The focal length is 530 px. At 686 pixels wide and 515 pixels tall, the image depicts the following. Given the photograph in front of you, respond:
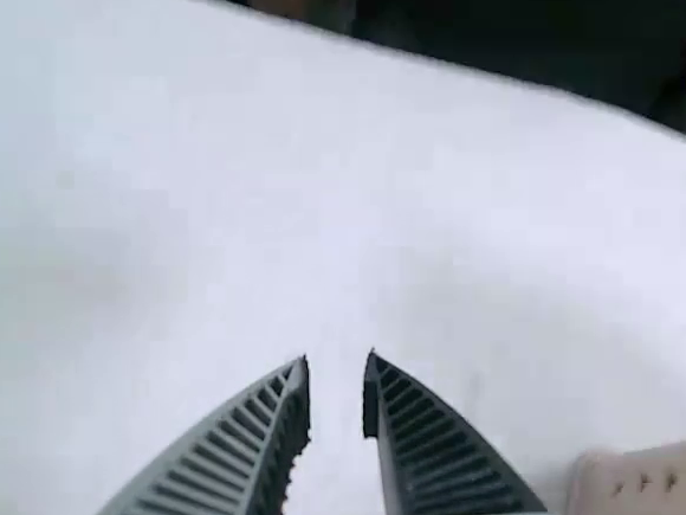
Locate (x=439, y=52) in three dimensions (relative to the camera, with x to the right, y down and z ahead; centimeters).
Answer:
(11.5, -24.5, 64.6)

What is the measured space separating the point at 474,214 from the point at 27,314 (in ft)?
0.800

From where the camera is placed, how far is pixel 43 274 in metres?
0.272

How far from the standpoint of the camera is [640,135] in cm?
35.2

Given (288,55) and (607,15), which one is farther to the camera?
(607,15)

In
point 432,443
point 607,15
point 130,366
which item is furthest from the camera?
point 607,15

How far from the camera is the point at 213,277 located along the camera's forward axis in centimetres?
28.1

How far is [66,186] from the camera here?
29.3 cm

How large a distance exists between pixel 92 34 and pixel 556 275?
12.47 inches

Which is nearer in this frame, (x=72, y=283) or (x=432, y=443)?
(x=432, y=443)

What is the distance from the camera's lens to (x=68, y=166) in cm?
29.8

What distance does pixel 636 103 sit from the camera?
0.673m

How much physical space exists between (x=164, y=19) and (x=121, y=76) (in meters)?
0.053

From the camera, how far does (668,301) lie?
306 millimetres

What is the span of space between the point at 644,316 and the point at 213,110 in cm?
27.6

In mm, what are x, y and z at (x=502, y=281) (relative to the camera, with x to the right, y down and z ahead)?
(89, 13, 299)

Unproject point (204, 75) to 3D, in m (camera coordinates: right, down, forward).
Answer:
(-0.086, -0.113, 0.334)

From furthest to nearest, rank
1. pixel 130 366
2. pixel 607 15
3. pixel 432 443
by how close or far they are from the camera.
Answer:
1. pixel 607 15
2. pixel 130 366
3. pixel 432 443

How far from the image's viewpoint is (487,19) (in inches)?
23.04

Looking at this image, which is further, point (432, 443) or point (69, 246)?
point (69, 246)

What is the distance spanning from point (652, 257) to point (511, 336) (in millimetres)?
105

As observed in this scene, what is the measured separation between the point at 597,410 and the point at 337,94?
23.5 centimetres

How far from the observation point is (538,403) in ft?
0.898
